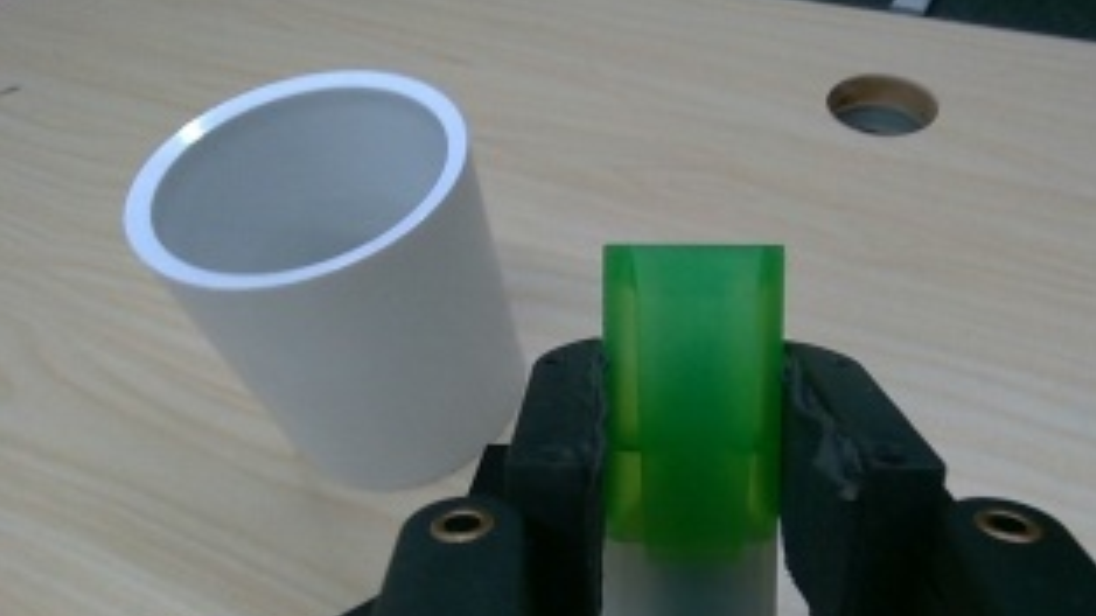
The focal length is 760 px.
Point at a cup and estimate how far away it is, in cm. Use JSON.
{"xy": [330, 267], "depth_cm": 16.9}
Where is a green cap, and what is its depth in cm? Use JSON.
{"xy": [695, 393], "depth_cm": 9.2}
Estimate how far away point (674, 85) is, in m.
0.374
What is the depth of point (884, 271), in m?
0.287
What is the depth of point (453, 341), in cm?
20.8
